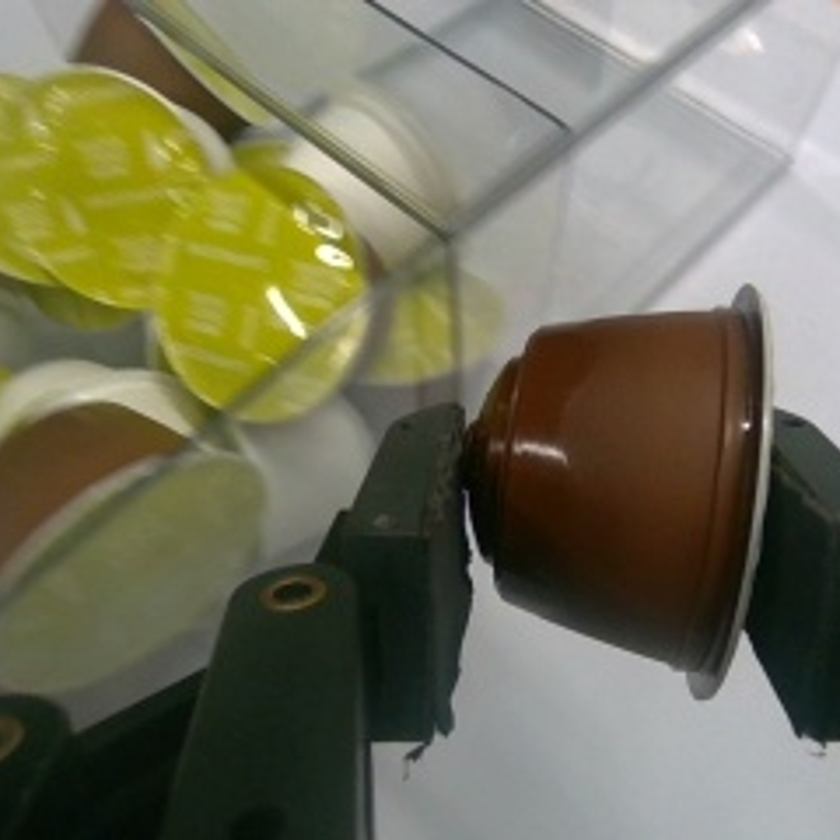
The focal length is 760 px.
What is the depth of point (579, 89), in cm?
31.1
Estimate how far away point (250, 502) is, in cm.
14.6
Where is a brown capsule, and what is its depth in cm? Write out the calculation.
Location: (628, 481)
Endpoints: (619, 316), (619, 645)
Size in pixels = 645 − 316 = 329 px
True size ≈ 4.0 cm
Distance from the camera = focal length × true size / size in pixels = 760 × 4.0 / 329 = 9.2 cm
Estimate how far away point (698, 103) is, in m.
0.311
